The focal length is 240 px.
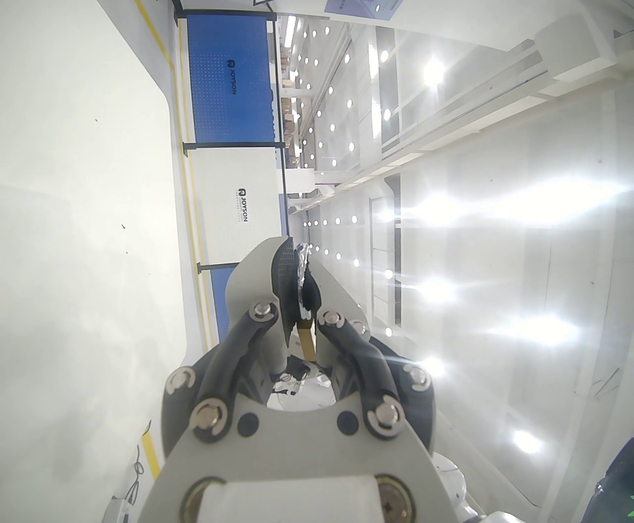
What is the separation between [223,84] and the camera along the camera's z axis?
105.38 inches

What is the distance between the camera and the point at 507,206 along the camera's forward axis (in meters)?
3.50

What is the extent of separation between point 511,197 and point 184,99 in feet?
15.39

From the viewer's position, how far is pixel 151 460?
56.32 inches

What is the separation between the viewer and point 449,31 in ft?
9.66

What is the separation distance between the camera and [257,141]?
285.5 centimetres

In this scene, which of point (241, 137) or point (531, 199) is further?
point (531, 199)

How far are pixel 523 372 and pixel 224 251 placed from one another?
469.8 cm

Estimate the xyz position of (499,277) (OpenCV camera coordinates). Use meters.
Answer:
(3.069, 0.255, 3.662)

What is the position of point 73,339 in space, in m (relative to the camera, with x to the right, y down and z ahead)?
(-0.235, 0.078, 0.222)

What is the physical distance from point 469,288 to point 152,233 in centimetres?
493.1

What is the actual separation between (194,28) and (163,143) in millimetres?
3339

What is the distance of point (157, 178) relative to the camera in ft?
1.48

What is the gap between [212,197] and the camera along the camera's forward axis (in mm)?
2910

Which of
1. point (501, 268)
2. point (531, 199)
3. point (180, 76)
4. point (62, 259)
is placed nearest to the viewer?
point (62, 259)

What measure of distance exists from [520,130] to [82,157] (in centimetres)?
494.8

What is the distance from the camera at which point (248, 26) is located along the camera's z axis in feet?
8.51

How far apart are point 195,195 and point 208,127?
32.46 inches

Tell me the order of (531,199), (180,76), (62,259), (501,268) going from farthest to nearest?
(501,268) → (531,199) → (180,76) → (62,259)

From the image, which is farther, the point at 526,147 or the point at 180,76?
the point at 526,147

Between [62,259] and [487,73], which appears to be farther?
[487,73]

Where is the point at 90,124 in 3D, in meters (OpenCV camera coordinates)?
(-0.253, -0.160, 0.256)

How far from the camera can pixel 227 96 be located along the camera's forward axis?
8.877 feet
